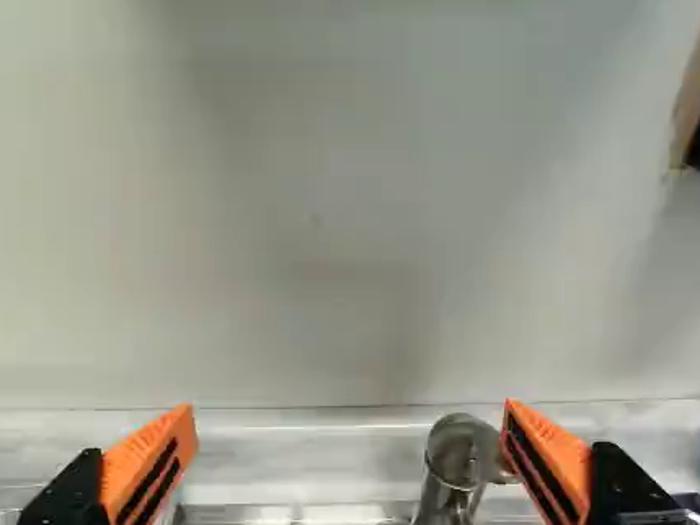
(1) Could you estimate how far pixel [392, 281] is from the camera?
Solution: Roughly 314 millimeters from the viewpoint.
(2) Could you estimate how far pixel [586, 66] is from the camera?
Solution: Roughly 246 millimeters from the viewpoint.
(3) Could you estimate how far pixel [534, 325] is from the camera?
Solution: Roughly 341 millimeters from the viewpoint.
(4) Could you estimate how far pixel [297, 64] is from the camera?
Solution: Roughly 240 millimeters from the viewpoint.
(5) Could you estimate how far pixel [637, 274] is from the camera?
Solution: Roughly 319 millimeters from the viewpoint.
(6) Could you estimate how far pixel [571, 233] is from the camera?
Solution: Roughly 299 millimeters from the viewpoint.
